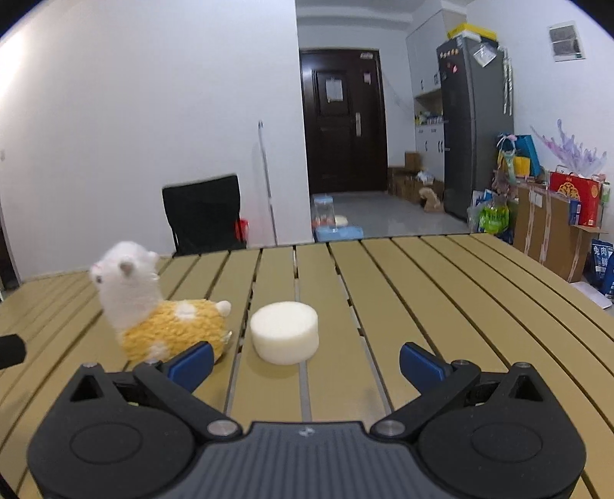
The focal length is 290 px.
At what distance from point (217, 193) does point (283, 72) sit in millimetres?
863

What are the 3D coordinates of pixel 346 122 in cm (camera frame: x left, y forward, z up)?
(-51.0, 341.9, 209.5)

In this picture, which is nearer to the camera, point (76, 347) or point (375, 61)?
point (76, 347)

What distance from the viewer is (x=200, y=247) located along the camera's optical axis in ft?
3.974

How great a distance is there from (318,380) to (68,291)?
527 millimetres

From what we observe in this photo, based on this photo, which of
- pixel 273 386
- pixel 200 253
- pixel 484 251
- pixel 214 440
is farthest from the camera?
pixel 200 253

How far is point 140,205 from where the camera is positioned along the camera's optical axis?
1.569 meters

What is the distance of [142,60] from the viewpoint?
3.843ft

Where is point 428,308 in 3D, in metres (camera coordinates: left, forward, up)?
(-0.133, 0.296, -0.034)

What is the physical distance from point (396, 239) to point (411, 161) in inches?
144.97

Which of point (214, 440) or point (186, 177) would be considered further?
point (186, 177)

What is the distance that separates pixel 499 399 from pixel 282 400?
0.550 ft

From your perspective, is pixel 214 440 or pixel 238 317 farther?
pixel 238 317

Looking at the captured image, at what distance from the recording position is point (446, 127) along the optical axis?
2309 millimetres

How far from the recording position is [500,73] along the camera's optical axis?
5.395 feet

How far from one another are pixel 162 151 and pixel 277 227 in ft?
2.874

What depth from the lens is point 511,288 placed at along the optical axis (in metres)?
0.313

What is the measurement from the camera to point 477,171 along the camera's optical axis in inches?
80.64

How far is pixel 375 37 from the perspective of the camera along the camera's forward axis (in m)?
2.864

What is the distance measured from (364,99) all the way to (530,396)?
411.1 cm

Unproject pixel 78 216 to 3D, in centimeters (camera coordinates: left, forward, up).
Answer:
(168.3, 154.0, 44.6)

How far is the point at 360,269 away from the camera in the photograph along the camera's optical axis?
15.90 inches

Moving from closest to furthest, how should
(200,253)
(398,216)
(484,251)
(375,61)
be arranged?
(484,251) → (200,253) → (398,216) → (375,61)
